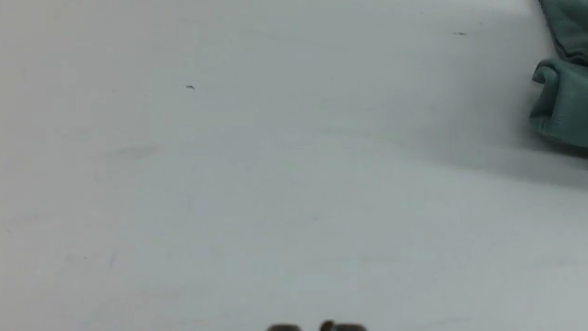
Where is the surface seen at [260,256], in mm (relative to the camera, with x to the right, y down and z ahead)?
(-12, 32, 293)

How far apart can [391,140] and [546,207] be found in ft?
0.224

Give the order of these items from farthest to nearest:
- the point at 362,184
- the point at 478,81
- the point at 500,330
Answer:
the point at 478,81, the point at 362,184, the point at 500,330

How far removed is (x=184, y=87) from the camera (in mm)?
364

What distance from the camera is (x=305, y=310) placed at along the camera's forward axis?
0.910 ft

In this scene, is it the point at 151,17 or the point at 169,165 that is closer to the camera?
the point at 169,165

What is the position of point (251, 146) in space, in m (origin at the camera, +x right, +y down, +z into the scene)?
(-0.017, -0.008, 0.338)

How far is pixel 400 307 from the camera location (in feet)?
0.927

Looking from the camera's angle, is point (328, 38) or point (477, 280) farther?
point (328, 38)

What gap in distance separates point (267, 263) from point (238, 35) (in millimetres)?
145

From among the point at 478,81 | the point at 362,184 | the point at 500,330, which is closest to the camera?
the point at 500,330

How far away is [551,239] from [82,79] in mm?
204

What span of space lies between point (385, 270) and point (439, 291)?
20 mm

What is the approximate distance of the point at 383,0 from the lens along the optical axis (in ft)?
1.433

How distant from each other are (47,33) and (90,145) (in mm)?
83

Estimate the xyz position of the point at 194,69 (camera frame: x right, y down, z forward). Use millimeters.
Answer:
(-44, -43, 374)

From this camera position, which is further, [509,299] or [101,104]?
[101,104]

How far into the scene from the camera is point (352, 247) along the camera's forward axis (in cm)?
30.1

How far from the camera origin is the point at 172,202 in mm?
309

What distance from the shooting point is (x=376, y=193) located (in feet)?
1.062

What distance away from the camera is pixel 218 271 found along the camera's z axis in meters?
0.287

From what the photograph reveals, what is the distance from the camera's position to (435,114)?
0.366 meters

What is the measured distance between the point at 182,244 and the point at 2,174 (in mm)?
75
